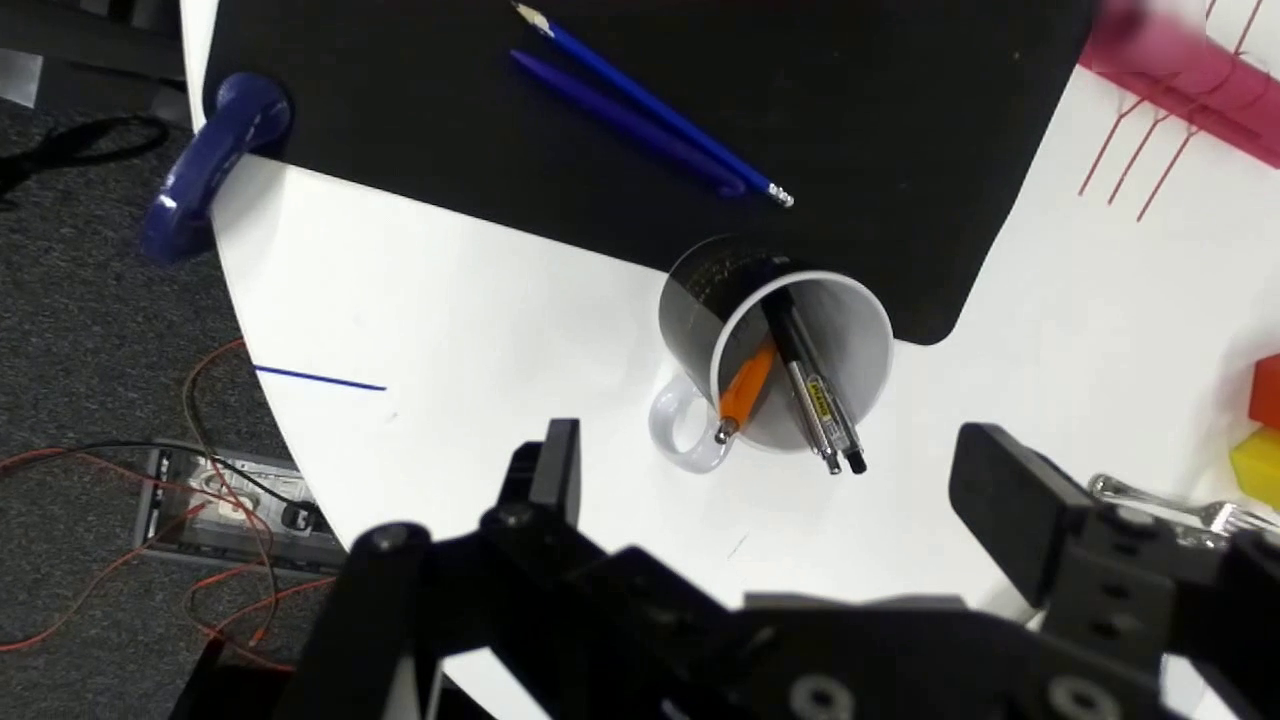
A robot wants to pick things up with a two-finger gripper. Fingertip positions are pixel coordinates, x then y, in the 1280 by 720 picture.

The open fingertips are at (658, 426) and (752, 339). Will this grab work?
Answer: Yes

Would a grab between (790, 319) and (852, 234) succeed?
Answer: Yes

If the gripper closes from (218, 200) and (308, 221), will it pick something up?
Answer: No

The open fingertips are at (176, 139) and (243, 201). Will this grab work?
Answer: Yes

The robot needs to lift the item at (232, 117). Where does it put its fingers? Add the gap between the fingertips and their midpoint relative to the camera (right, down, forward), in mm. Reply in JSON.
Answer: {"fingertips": [[167, 148], [252, 194]], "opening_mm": 38, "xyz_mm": [-191, -85, 312]}

